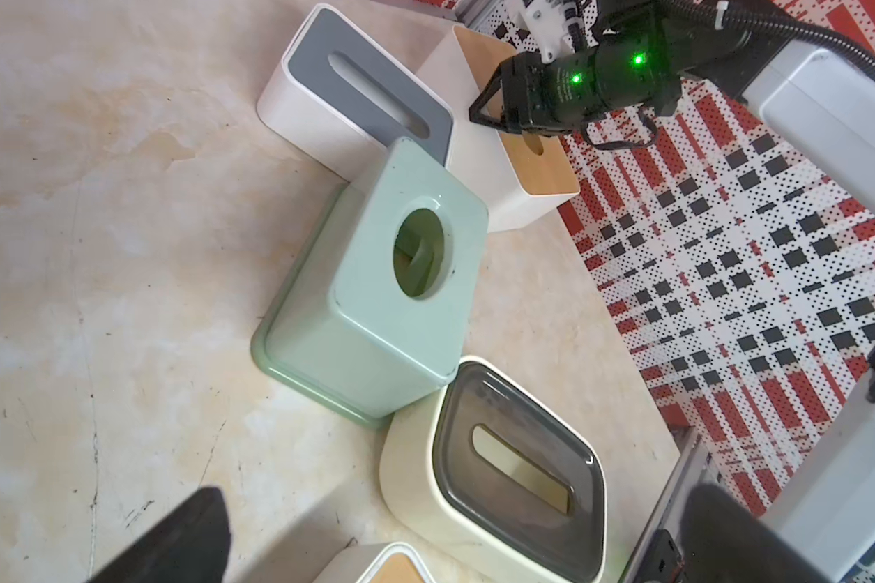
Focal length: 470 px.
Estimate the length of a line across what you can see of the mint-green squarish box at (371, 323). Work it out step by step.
True size ~ 20.2 cm
Edges: (326, 405), (454, 177)
Apparent size = sqrt((454 - 326)**2 + (405 - 177)**2) = 261 px
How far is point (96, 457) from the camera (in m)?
0.26
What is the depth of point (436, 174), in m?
0.40
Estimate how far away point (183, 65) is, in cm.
39.6
